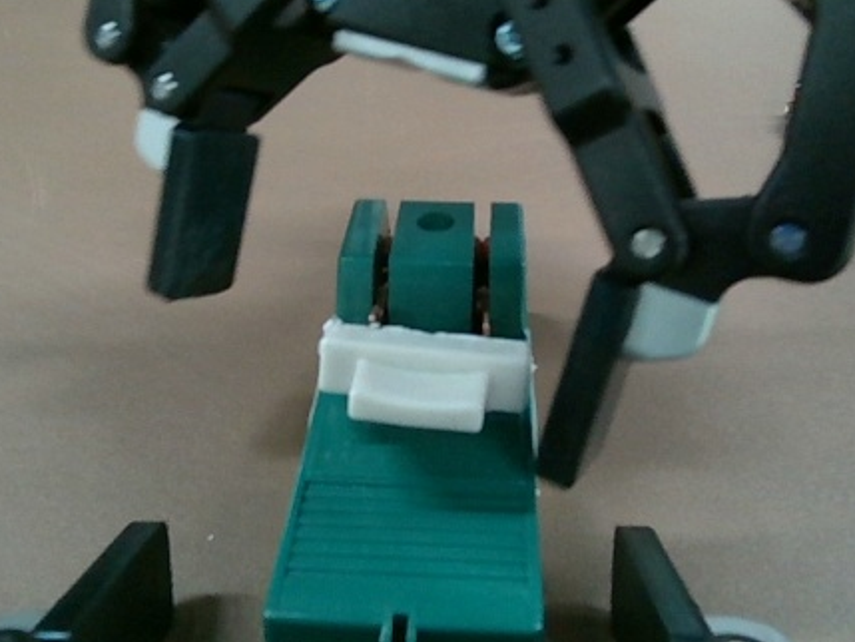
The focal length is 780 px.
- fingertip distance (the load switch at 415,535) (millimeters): 44
